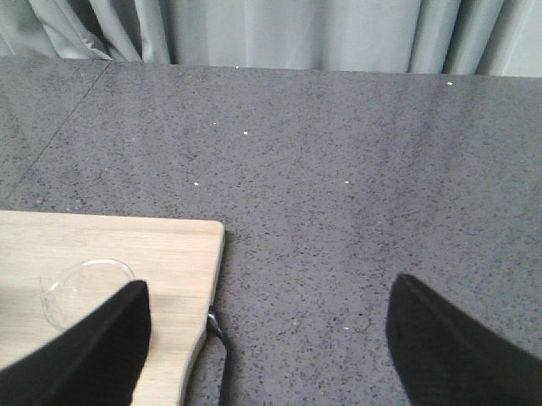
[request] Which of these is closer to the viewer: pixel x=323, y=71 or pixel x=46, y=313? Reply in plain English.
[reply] Between pixel x=323, y=71 and pixel x=46, y=313, the one closer to the camera is pixel x=46, y=313.
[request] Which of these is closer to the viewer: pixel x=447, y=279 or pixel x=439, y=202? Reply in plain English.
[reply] Between pixel x=447, y=279 and pixel x=439, y=202, the one closer to the camera is pixel x=447, y=279.
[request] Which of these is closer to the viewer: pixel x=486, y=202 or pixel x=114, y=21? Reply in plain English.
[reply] Between pixel x=486, y=202 and pixel x=114, y=21, the one closer to the camera is pixel x=486, y=202.
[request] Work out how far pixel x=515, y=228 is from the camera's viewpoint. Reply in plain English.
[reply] Looking through the camera, pixel x=515, y=228 is about 15.1 inches away.
